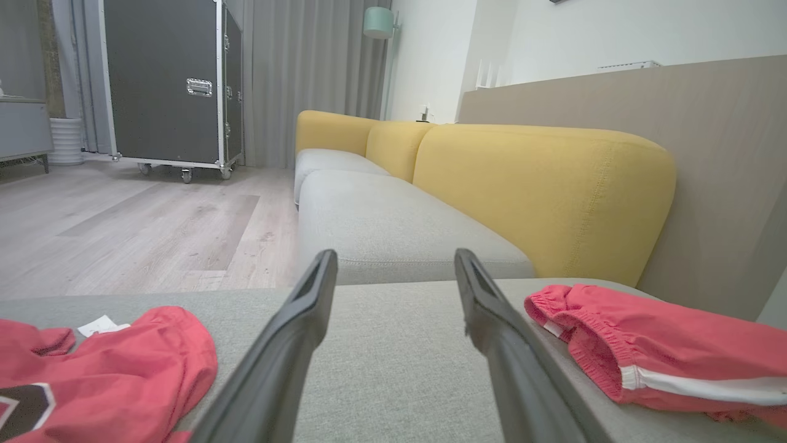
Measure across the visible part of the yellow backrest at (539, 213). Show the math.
Actual size ≈ 42.1 cm
Endpoints: (534, 268), (549, 127)
Size in the image = √((549 − 534)² + (268 − 127)²) = 142 px
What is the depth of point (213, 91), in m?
2.081
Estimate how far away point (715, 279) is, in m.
0.698
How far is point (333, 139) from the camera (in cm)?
267.3
